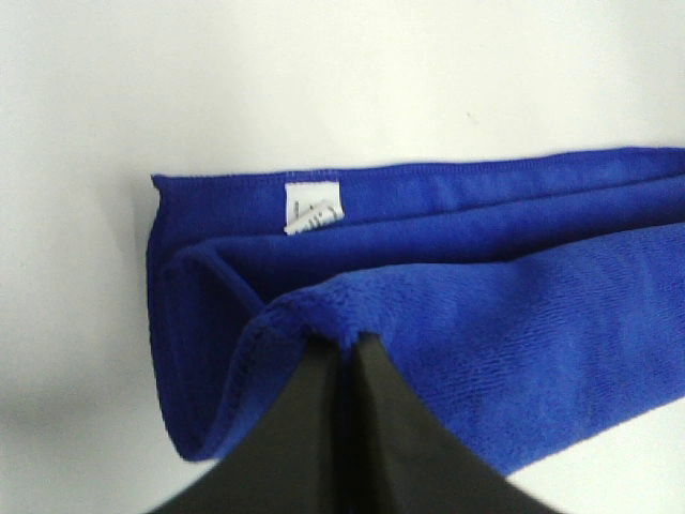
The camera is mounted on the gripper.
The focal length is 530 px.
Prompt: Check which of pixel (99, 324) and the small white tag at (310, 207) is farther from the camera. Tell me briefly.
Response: Farther: the small white tag at (310, 207)

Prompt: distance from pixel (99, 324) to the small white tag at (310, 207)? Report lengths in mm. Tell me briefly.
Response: Close to 94mm.

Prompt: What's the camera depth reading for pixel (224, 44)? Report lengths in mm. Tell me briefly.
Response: Somewhere near 226mm.

